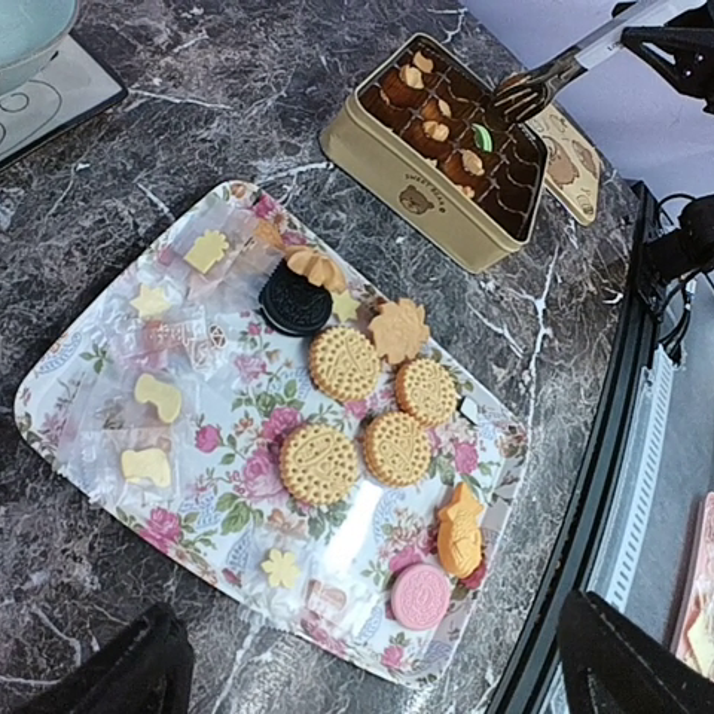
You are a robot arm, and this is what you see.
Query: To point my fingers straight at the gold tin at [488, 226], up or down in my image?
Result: Up, in the image.
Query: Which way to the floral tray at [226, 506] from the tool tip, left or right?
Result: Going by the photo, left.
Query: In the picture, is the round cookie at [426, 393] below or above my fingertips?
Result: The round cookie at [426, 393] appears above the fingertips in the picture.
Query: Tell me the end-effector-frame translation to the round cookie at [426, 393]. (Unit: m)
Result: Move 0.037 m right, 0.073 m down and 0.242 m forward.
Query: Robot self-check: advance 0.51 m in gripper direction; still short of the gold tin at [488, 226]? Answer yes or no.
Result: no
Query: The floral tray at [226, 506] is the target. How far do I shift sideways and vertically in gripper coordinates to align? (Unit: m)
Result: The sideways and vertical offset from the gripper's axis to the floral tray at [226, 506] is 0.078 m left and 0.091 m down.
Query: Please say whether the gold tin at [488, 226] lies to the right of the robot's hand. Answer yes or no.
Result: yes
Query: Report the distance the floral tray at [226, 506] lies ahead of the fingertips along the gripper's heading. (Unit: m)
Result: Approximately 0.143 m.
